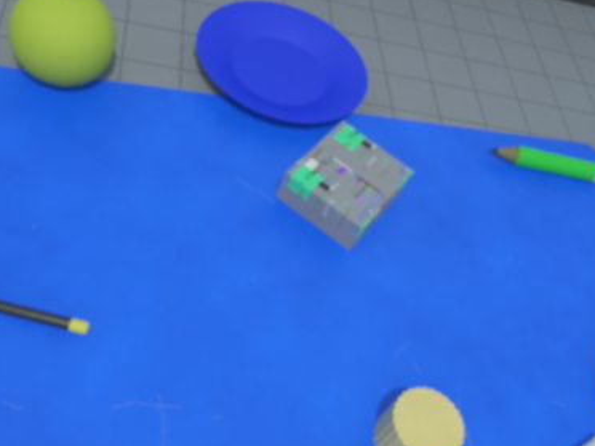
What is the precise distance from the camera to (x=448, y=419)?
42.7 centimetres

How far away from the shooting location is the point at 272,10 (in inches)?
25.64

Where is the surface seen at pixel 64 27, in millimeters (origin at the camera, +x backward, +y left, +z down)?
(-490, 160, -134)

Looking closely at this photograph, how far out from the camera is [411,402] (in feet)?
1.402

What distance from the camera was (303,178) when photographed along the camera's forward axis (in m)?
0.516

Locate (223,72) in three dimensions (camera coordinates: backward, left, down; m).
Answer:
(-0.586, 0.061, -0.123)

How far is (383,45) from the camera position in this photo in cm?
70.1

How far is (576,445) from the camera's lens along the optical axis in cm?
48.1

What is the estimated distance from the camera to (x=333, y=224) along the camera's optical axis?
518 mm

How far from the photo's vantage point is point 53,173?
0.491 meters

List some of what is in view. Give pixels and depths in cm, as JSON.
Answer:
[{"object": "cap", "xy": [418, 434], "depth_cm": 41.5}, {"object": "plate", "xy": [282, 61], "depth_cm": 62.9}]
